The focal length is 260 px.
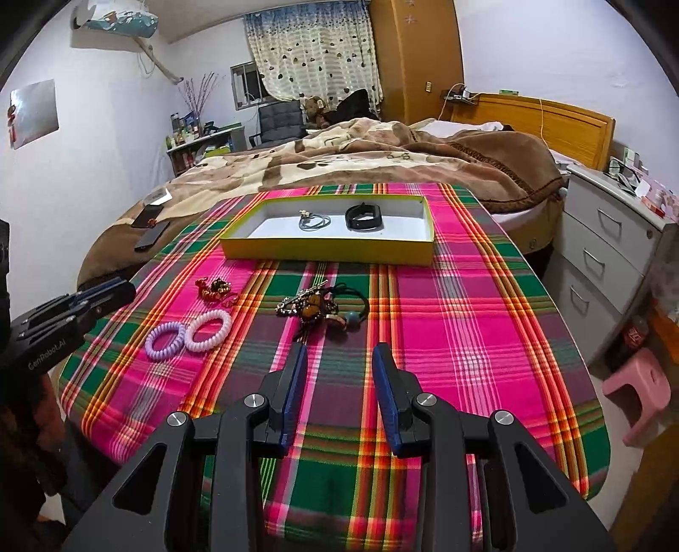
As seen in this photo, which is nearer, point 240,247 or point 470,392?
point 470,392

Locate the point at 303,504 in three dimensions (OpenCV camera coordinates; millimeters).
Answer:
(-21, 132, 115)

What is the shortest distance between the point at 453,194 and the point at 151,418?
1.911 feet

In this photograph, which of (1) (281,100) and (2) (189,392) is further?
(1) (281,100)

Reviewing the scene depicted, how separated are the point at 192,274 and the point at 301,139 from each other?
1304 millimetres

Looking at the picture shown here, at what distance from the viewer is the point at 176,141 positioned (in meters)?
1.98

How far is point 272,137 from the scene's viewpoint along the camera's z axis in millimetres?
2251

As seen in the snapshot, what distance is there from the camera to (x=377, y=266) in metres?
0.30

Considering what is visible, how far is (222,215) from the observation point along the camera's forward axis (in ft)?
1.65

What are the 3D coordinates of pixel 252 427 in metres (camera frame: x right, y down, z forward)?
(-0.026, 0.044, 0.070)

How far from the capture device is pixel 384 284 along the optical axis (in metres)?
0.27

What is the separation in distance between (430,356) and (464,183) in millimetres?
661

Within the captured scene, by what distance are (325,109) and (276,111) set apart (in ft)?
1.65

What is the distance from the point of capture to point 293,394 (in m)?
0.09

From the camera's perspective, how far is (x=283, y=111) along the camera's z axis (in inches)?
85.35

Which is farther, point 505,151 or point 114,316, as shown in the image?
point 505,151

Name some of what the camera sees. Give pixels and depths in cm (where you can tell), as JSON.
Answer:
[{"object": "pink stool", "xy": [637, 387]}, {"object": "white coil tie", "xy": [210, 325]}, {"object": "silver chain", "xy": [314, 222]}, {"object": "black band", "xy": [363, 217]}, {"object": "purple coil tie", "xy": [166, 334]}, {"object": "yellow box", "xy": [327, 251], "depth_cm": 30.5}]

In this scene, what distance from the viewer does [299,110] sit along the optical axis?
2172mm
